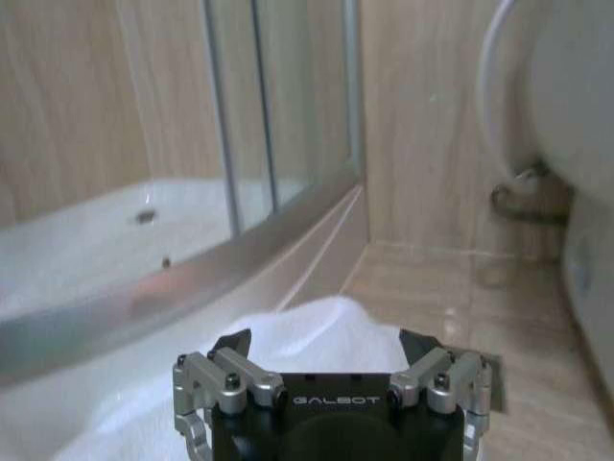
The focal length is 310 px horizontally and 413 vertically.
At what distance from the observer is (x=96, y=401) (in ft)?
1.335

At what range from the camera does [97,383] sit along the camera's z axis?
407mm
